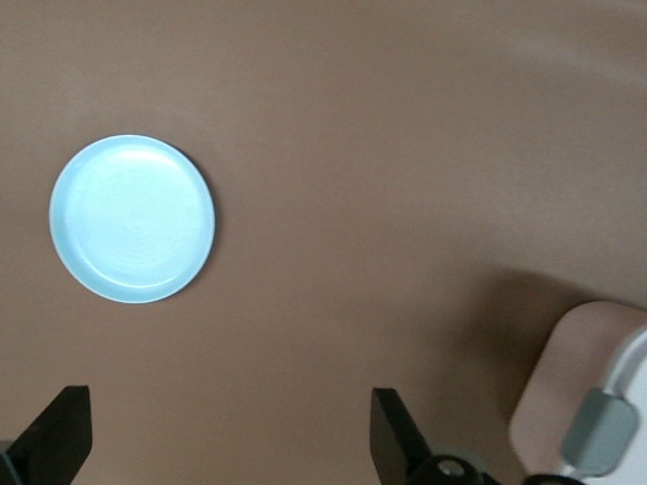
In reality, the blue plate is 0.187 m wide.
